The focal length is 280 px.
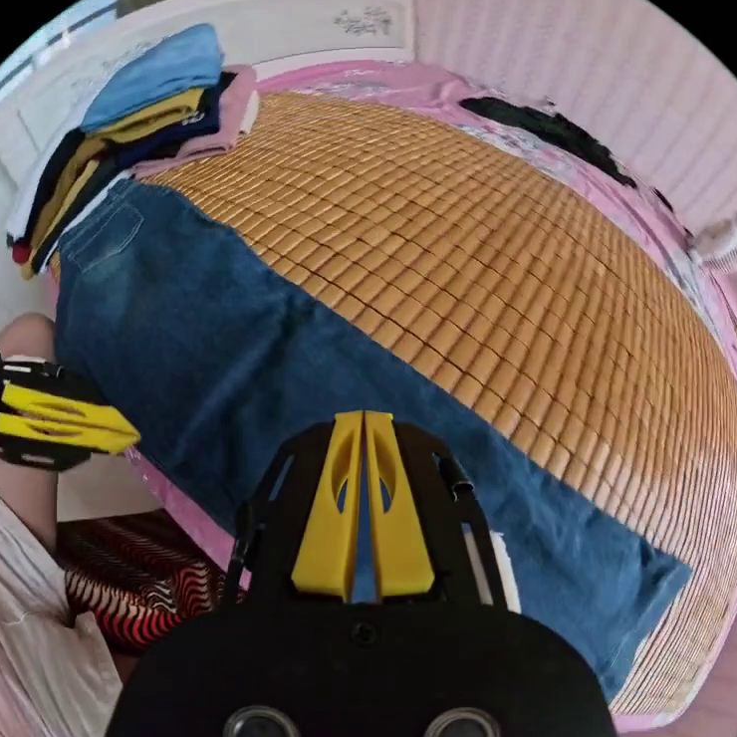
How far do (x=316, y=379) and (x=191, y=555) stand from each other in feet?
1.383

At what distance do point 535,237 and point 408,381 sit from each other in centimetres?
36.8

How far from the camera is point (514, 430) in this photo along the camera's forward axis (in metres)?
0.264

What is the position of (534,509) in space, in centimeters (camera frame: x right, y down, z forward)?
(16.2, 12.9, 21.8)

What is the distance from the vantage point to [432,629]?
0.121ft

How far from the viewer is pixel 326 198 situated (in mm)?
399

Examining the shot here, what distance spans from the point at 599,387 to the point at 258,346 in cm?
41.9

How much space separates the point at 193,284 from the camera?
0.296m

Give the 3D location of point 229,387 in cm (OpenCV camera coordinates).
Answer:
(-13.4, 1.5, 25.1)

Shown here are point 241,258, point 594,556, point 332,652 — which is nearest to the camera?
point 332,652

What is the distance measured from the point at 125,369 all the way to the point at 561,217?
0.753 m

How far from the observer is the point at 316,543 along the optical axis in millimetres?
60

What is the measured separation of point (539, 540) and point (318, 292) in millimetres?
351

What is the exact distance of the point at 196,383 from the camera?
0.822 feet

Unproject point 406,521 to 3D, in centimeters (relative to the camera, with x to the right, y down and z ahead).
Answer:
(1.0, 4.0, 6.6)

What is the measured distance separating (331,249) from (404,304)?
4.86 inches

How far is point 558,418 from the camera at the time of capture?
0.275 metres

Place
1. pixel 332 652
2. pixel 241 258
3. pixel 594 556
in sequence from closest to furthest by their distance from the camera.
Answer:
pixel 332 652 → pixel 594 556 → pixel 241 258

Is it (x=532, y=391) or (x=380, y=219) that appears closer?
(x=532, y=391)

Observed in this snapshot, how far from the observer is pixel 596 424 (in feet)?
0.905

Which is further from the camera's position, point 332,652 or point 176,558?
point 176,558

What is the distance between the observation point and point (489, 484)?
22.8cm
